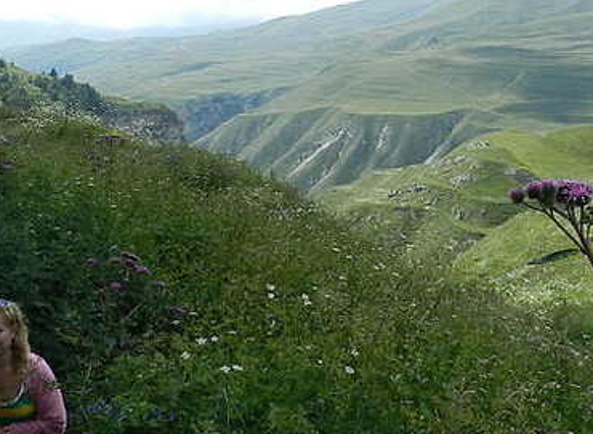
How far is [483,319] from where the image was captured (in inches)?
401

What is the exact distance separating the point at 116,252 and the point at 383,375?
386cm

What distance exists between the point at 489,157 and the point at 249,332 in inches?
1317

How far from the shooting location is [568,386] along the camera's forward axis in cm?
813

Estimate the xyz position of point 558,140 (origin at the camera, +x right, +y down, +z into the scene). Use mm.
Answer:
(16380, -4920, 45078)

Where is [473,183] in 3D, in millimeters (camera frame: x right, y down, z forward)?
(8687, -1753, 35621)

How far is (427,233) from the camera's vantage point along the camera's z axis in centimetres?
2932

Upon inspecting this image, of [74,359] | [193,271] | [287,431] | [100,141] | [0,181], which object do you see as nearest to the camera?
[287,431]

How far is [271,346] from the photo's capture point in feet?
24.0

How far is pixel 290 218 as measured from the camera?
13.7 meters

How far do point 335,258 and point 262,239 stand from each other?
45.9 inches

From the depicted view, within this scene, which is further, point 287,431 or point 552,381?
point 552,381

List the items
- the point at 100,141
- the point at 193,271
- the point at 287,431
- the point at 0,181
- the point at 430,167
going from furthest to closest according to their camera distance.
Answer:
the point at 430,167 > the point at 100,141 > the point at 0,181 > the point at 193,271 > the point at 287,431

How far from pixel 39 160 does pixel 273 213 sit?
485 centimetres

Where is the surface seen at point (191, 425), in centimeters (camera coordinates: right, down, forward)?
(-74, 145, 534)

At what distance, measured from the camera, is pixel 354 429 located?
5.68 metres

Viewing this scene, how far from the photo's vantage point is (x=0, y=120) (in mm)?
19406

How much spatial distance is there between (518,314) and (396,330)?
3.51m

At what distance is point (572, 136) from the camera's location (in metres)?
45.5

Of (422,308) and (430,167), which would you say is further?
(430,167)

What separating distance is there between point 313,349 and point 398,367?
0.87 meters

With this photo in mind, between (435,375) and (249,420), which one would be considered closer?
(249,420)

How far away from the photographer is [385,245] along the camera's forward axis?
46.5ft
